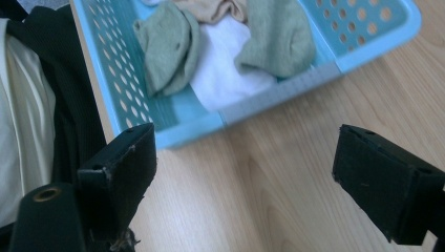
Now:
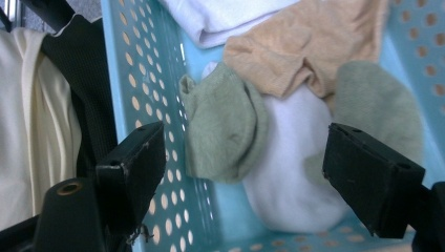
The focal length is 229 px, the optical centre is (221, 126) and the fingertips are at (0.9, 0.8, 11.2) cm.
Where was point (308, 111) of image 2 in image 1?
[234, 32]
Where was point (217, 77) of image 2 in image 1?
[160, 11]
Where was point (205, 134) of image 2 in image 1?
[157, 56]
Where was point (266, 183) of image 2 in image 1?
[207, 80]
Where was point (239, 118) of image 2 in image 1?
[180, 33]
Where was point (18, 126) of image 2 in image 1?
out of view
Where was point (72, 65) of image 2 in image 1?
[40, 39]
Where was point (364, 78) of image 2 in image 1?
out of view
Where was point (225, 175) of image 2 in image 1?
[177, 83]
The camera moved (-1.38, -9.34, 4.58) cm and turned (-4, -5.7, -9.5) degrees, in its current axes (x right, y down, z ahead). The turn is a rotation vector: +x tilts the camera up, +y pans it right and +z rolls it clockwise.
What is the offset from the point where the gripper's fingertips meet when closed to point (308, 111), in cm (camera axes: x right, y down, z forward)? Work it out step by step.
Match in image 1: (234, 32)
Lens distortion: small
With the camera's turn undone = (234, 32) rotated by (4, 5.7, 9.5) degrees = (275, 17)
Shift in y = 17 - 111 = -94 px
Pixels from centre = 17 - 126 = -109 px
Depth = (focal length × move down - pixels from centre × move ahead) / shift = (229 × (-9.34) - (-109) × 4.58) / (-94) = (-2138.86 - (-499.22)) / (-94) = -1639.64 / (-94) = 17.4 cm
Right of the camera = (x - centre x) × depth / focal length = (308 - 221) × 17.4 / 229 = 6.6 cm
Down from the camera = (y - centre y) × depth / focal length = (111 - 126) × 17.4 / 229 = -1.1 cm
Offset = (right, down, depth) - fingertips = (6.6, -1.1, 17.4) - (0.9, 0.8, 11.2) = (5.7, -1.9, 6.2) cm
If I closed now, would that point be between the fingertips? no
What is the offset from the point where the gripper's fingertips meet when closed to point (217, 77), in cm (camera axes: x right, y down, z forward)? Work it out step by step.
Match in image 1: (160, 11)
Lens distortion: small
With the camera's turn undone = (160, 11) rotated by (4, 5.7, 9.5) degrees = (203, -14)
Shift in y = -14 - 77 = -91 px
Pixels from centre = -14 - 126 = -140 px
Depth = (focal length × move down - pixels from centre × move ahead) / shift = (229 × (-9.34) - (-140) × 4.58) / (-91) = (-2138.86 - (-641.2)) / (-91) = -1497.66 / (-91) = 16.5 cm
Right of the camera = (x - centre x) × depth / focal length = (217 - 221) × 16.5 / 229 = -0.3 cm
Down from the camera = (y - centre y) × depth / focal length = (77 - 126) × 16.5 / 229 = -3.5 cm
Offset = (right, down, depth) - fingertips = (-0.3, -3.5, 16.5) - (0.9, 0.8, 11.2) = (-1.2, -4.3, 5.3) cm
If I closed now, would that point be between the fingertips? no
